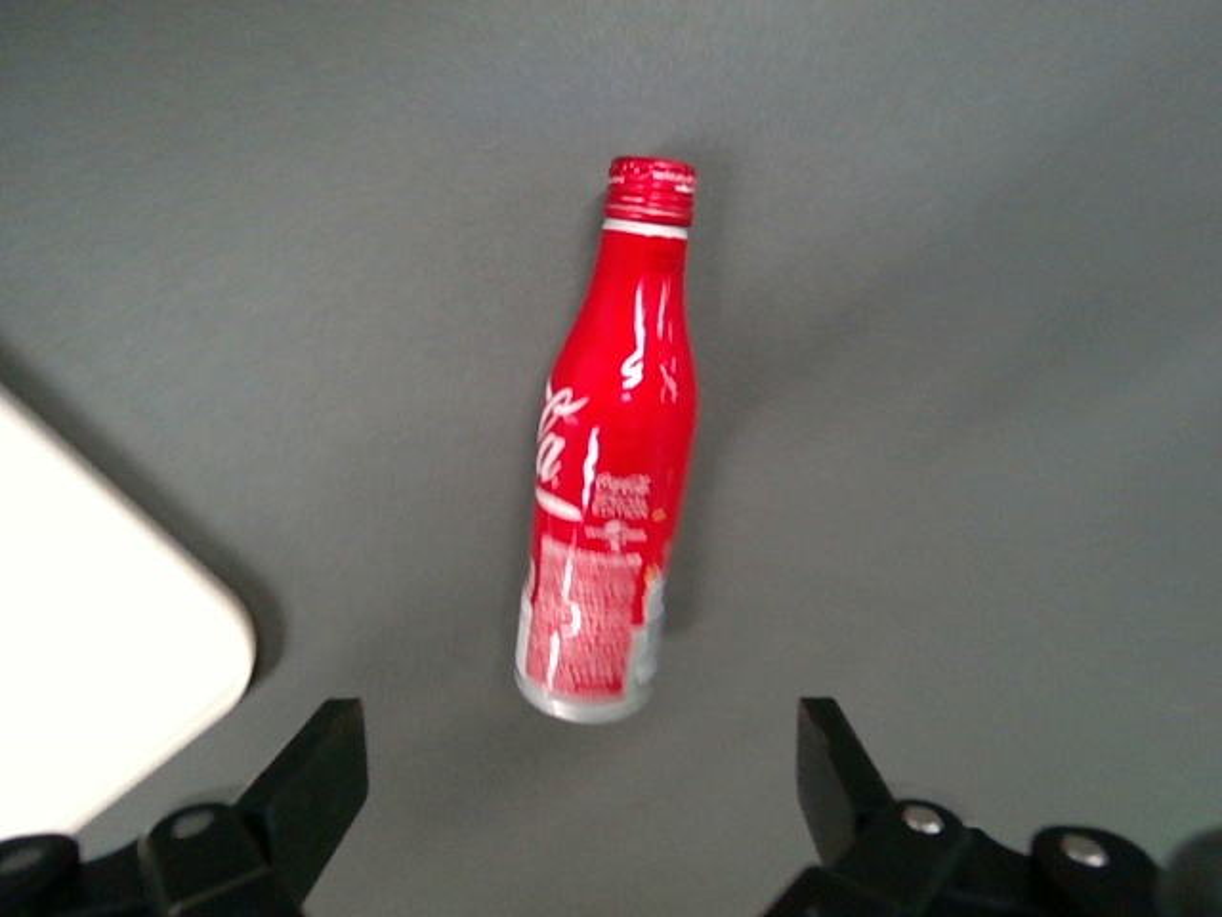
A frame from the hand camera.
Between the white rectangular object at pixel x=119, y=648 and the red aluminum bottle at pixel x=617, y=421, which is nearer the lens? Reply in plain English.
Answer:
Going with the red aluminum bottle.
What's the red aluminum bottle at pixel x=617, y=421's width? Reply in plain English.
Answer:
Around 4.6 centimetres across.
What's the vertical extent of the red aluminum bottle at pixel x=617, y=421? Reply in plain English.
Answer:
I'd say 5.8 centimetres.
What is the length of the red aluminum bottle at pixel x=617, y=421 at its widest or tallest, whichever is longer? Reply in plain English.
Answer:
I'd guess 17.2 centimetres.
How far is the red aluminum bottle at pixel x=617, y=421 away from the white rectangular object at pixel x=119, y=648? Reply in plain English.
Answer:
Just about 21.3 centimetres.
